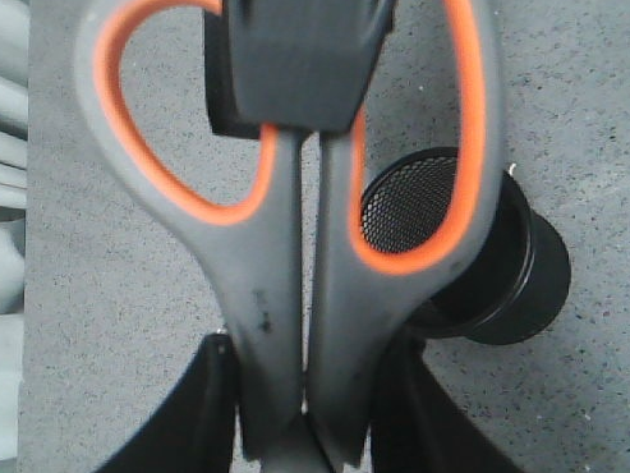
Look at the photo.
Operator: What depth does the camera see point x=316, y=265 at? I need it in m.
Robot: About 0.115 m.
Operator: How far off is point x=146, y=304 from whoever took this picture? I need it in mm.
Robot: Maybe 514 mm.
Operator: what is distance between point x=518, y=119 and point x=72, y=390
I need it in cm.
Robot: Around 41.2 cm, point to point.
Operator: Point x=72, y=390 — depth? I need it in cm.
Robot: 53.6 cm from the camera.
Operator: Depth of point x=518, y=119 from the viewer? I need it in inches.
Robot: Roughly 15.2 in.
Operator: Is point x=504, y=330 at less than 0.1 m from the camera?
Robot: no
